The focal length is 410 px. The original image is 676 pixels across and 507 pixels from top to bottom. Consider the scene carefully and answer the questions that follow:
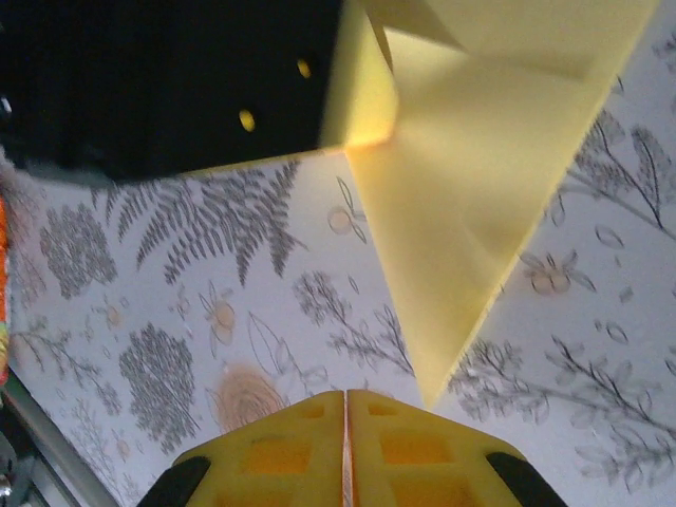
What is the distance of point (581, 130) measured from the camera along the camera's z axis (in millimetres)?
100

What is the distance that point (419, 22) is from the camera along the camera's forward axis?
11.7 centimetres

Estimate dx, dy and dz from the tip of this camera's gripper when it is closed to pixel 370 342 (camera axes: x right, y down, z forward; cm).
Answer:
(0.8, -0.6, 4.3)

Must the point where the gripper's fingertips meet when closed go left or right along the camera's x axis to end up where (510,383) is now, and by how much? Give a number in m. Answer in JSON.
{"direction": "right", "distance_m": 0.046}

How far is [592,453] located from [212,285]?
0.14 metres

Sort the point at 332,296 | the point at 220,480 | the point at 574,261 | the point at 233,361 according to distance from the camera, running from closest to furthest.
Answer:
1. the point at 220,480
2. the point at 574,261
3. the point at 332,296
4. the point at 233,361

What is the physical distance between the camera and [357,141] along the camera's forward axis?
102 millimetres

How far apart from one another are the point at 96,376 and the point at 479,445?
8.93 inches

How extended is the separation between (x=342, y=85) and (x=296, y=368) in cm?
10.2

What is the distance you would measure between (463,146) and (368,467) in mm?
87

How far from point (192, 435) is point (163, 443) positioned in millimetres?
24

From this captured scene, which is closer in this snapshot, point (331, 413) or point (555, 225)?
point (331, 413)

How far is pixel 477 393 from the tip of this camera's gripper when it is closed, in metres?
0.05

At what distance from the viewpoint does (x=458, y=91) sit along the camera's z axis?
11.3cm

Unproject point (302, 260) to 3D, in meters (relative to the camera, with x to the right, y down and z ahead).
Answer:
(-0.014, 0.003, 0.146)

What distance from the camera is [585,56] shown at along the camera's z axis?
0.10 m

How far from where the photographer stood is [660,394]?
0.10m

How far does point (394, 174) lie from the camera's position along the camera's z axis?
125 mm

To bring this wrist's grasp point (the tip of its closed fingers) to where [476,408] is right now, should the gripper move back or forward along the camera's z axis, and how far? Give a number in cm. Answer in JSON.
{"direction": "forward", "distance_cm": 2.7}

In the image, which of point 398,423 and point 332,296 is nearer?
point 398,423

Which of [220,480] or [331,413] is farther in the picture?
[331,413]

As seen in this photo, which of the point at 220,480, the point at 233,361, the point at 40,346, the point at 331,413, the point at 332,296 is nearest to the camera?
the point at 220,480

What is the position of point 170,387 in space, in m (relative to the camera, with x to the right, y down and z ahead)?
(-0.080, 0.063, 0.192)

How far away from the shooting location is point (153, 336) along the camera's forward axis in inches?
7.67

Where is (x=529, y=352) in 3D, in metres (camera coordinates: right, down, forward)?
(0.051, 0.027, 0.111)

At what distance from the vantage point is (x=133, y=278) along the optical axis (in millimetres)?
198

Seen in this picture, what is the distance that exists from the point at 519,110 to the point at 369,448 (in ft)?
0.29
